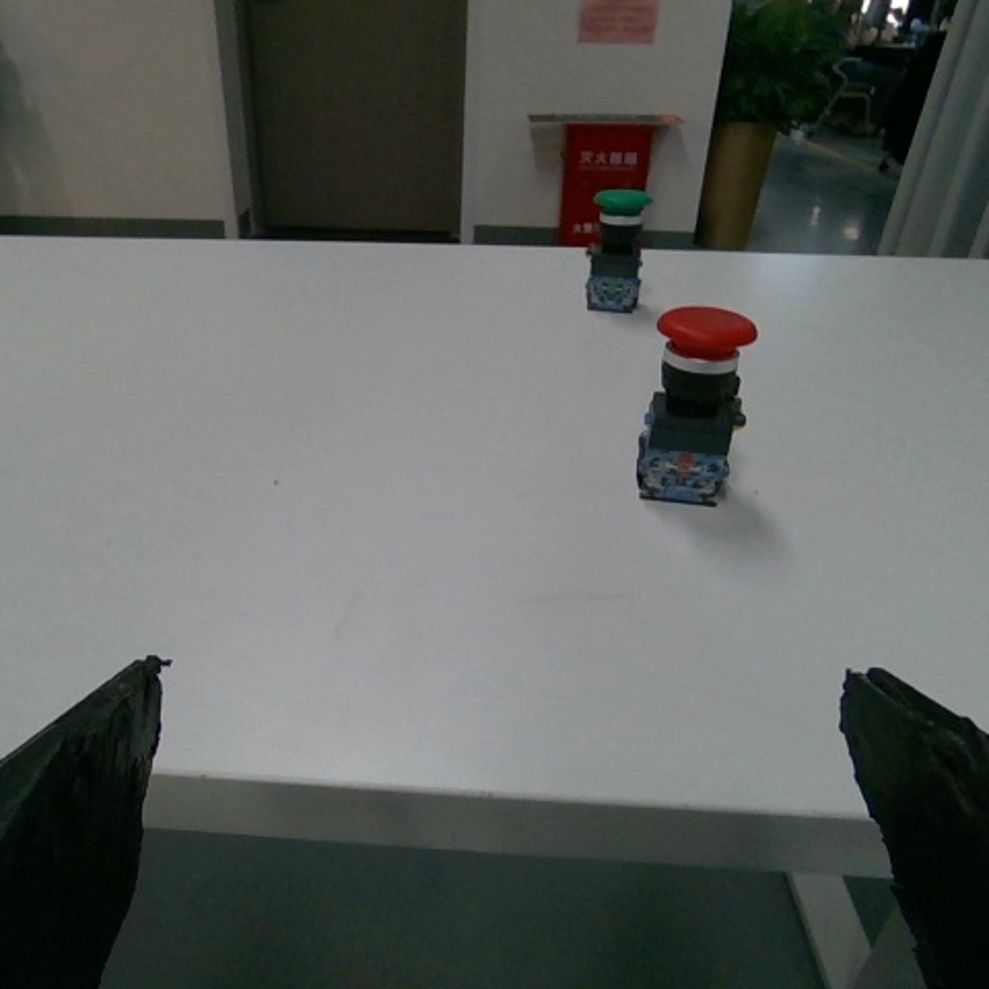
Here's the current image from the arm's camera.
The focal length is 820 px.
How far do I shift left or right to line up with the red button seen at <695, 404> in cm?

right by 10

What is the forward (approach-axis) distance from the jaw tips to the red button seen at <695, 404> in cm? Digits only.

22

